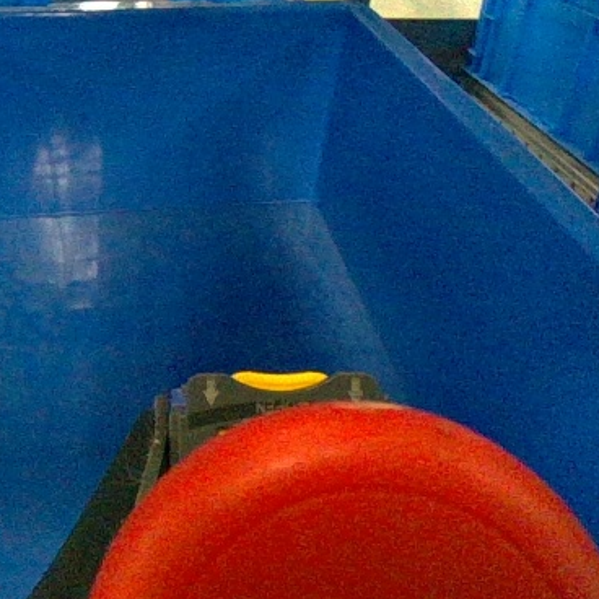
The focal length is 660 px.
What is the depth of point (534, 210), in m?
0.27
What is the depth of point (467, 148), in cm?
31.8
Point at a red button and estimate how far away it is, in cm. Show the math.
Pixel: (368, 550)
Endpoints: (118, 533), (586, 533)
Apparent size = 586 − 118 = 468 px
Physical size ≈ 4.5 cm
Depth = focal length × physical size ÷ apparent size = 660 × 4.5 ÷ 468 = 6.3 cm
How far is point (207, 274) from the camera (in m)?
0.51
